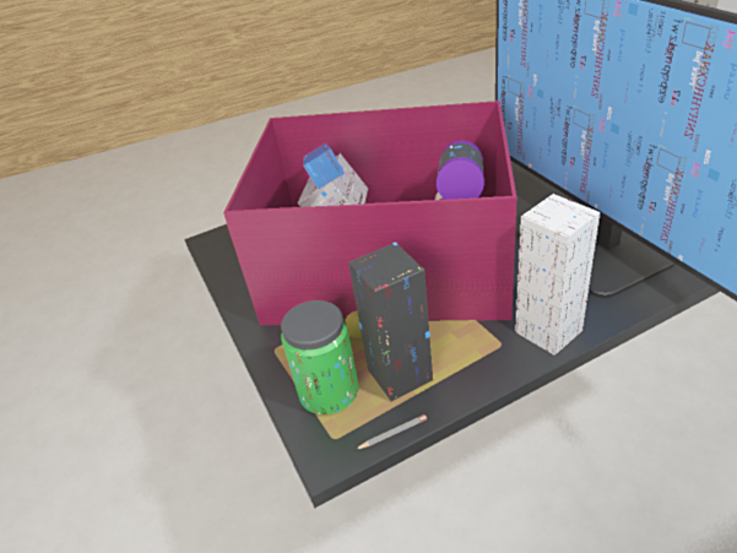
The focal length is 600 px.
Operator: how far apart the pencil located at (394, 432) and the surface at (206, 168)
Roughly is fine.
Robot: 223 centimetres
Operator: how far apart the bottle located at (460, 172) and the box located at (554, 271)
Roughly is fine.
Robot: 20 centimetres
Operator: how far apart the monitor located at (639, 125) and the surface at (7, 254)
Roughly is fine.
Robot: 239 centimetres
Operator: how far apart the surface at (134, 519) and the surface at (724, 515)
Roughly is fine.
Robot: 131 centimetres
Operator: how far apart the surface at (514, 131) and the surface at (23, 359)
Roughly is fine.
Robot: 166 centimetres
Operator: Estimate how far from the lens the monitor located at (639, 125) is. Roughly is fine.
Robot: It's roughly 83 centimetres from the lens.
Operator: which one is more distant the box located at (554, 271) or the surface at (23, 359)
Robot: That's the surface at (23, 359).
